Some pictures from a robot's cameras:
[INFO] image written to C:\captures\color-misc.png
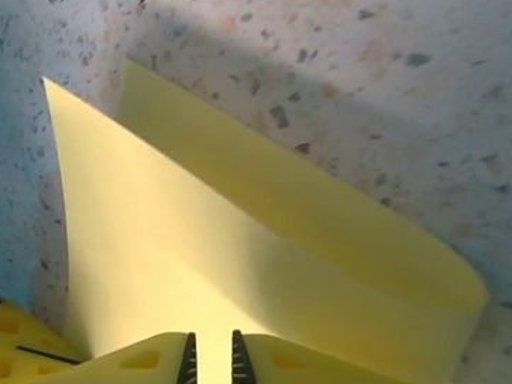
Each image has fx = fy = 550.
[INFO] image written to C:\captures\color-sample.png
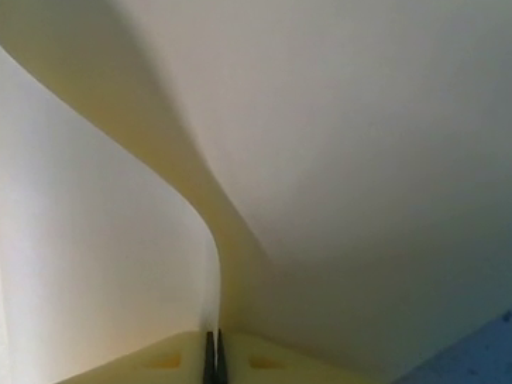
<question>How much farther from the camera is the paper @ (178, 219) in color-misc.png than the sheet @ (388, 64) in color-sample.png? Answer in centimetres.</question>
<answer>5.2cm</answer>
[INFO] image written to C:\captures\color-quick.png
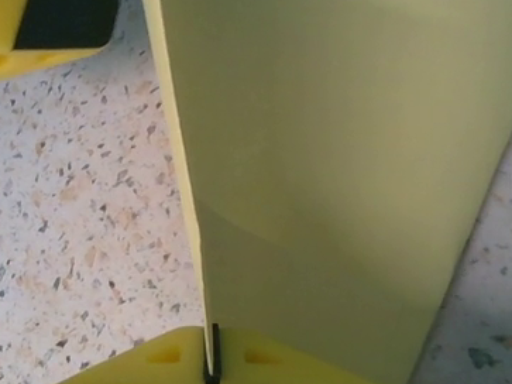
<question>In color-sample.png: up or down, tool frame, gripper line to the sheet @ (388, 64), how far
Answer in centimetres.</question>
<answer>5.0cm up</answer>
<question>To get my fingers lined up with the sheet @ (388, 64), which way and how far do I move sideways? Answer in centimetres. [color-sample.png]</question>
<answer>2.3cm to the right</answer>
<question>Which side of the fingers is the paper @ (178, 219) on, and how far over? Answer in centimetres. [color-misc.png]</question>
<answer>0.8cm to the left</answer>
